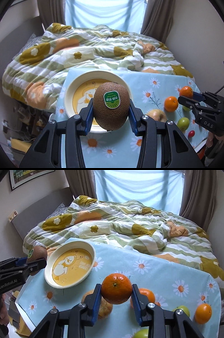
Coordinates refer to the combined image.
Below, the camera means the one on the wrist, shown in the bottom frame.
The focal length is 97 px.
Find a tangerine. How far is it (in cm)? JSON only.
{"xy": [116, 288], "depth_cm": 9.8}
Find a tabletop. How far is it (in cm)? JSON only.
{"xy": [154, 268], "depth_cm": 28.9}
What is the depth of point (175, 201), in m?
0.970
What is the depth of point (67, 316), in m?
0.067
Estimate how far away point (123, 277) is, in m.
0.107
